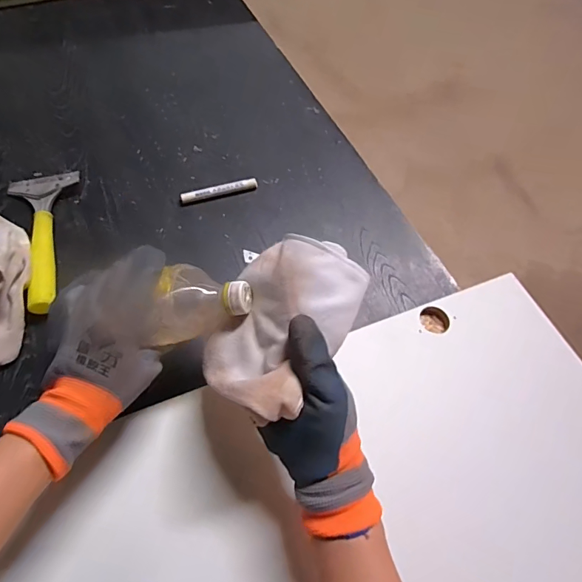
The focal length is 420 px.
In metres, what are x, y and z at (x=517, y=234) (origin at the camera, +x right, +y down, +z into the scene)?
(0.889, -0.231, 1.733)

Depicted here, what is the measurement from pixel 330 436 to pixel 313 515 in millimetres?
59

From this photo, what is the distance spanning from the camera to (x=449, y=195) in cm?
178.3

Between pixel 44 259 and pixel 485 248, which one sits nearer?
pixel 44 259

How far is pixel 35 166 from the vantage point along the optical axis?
1.874 feet

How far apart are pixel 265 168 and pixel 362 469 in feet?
1.439

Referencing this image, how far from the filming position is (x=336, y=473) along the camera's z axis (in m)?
0.323

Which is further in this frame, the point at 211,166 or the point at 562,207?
the point at 562,207

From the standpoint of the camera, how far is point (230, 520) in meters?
0.392

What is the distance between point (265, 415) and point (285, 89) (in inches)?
23.13

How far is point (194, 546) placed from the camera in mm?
382

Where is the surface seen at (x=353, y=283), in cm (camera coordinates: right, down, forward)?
(5.0, -0.7, 35.3)

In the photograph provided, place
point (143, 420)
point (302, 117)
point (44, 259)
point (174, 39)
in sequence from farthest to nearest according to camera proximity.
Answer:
1. point (174, 39)
2. point (302, 117)
3. point (44, 259)
4. point (143, 420)

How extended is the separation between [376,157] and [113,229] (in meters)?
1.373

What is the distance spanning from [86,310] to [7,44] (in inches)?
26.88

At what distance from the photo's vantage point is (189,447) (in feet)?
1.346

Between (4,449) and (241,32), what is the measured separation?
2.608 ft

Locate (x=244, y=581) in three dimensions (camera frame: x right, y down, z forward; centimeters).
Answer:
(-4.2, 24.8, 37.5)

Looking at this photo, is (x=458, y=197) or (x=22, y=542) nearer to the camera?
(x=22, y=542)

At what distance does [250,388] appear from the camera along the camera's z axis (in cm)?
33.0

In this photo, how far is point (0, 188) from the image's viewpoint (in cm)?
55.4

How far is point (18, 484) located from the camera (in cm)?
27.0

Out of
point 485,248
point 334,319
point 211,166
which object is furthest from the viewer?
point 485,248
